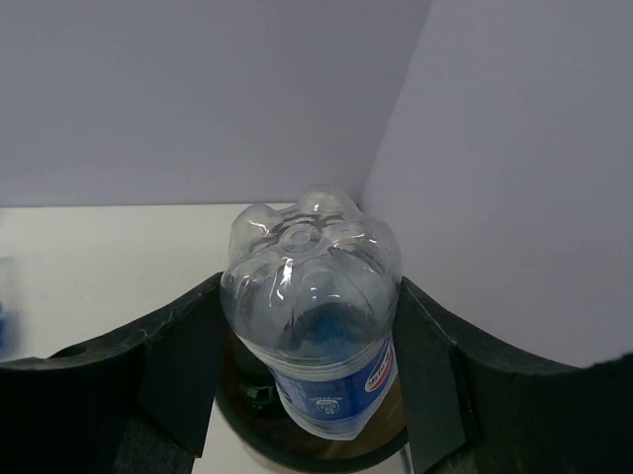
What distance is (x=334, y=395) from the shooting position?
5.92 inches

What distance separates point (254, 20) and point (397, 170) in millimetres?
282

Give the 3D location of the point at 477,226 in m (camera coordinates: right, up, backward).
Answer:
(0.161, 0.008, -0.411)

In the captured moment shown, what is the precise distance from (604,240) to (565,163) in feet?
0.222

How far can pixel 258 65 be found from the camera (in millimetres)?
504

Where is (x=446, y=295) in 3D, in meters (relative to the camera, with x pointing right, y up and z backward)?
(0.148, -0.075, -0.473)

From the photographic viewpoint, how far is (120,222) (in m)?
0.640

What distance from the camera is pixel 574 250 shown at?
29.6 cm

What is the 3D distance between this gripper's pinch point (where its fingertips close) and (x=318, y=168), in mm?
537

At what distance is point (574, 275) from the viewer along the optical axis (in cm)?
29.7

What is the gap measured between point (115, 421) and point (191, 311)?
0.132 feet

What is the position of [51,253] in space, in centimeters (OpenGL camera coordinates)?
(-41.8, -2.9, -58.7)

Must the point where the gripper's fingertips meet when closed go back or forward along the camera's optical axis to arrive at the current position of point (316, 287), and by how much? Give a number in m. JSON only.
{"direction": "back", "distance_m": 0.023}

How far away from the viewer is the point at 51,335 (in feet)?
1.699

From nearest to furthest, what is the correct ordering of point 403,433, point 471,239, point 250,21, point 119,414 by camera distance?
point 119,414
point 403,433
point 471,239
point 250,21

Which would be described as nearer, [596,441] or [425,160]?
[596,441]

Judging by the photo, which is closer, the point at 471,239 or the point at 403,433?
the point at 403,433

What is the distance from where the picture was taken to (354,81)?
0.545 metres

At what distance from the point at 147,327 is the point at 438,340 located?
0.069 m

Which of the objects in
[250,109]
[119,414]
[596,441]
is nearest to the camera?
[596,441]

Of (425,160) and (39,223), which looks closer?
(425,160)

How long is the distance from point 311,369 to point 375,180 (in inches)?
22.33

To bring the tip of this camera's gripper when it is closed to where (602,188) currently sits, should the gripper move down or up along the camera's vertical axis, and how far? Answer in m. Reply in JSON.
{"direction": "up", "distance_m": 0.052}

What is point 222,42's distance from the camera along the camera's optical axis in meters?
0.473

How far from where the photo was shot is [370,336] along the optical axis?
0.132m

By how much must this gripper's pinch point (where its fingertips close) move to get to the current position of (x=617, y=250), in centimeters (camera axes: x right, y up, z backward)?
(20.6, 0.8, -11.4)

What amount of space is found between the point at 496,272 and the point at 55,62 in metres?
0.554
